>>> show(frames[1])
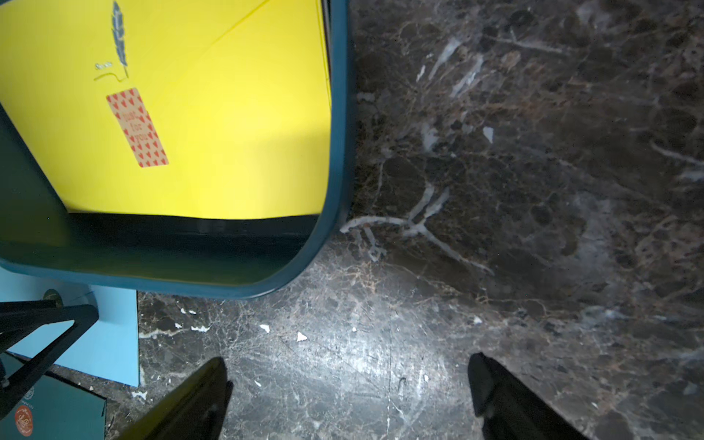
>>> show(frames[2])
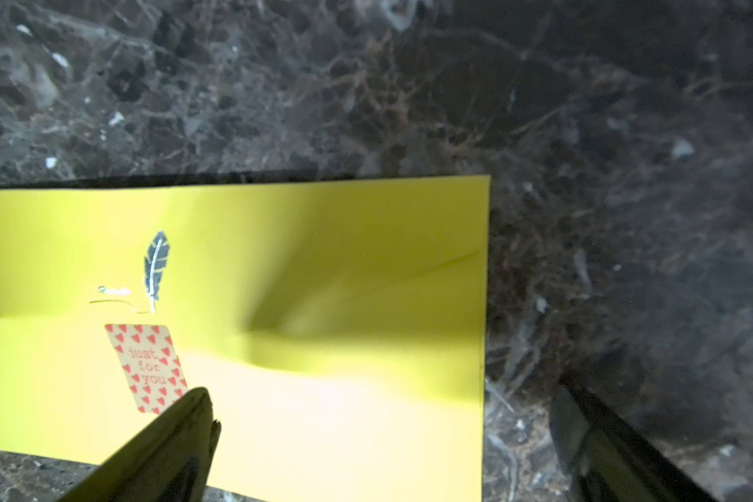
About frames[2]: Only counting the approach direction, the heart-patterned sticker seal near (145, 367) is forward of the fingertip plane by 20 mm.
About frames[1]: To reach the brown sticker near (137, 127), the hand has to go left.
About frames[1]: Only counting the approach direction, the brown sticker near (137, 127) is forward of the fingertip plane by 80 mm.
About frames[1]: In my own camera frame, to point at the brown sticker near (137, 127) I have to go up.
